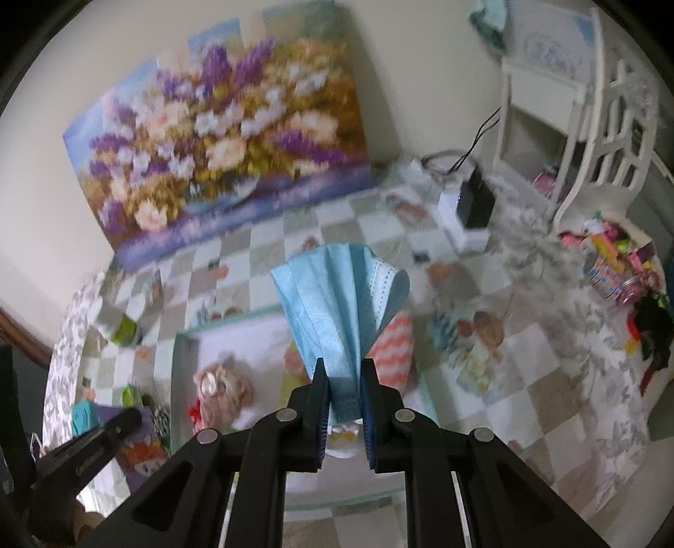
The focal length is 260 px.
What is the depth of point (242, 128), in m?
0.342
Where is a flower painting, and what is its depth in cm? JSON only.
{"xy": [239, 126], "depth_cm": 34.0}
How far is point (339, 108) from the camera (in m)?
0.350
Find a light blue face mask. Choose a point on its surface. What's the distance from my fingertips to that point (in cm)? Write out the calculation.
Where the fingertips would meet: pixel (343, 368), depth ≈ 12.9 cm
Light blue face mask: pixel (340, 295), depth ≈ 11.6 cm
Forward = object depth - fingertip depth = 11.6 - 12.9 = -1.3 cm
Right of the fingertips ≈ -0.1 cm
Down from the fingertips ≈ -3.7 cm
Distance = √(forward² + right² + down²) = √((-1.3)² + (-0.1)² + (-3.7)²) = 3.9 cm
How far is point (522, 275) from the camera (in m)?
0.311
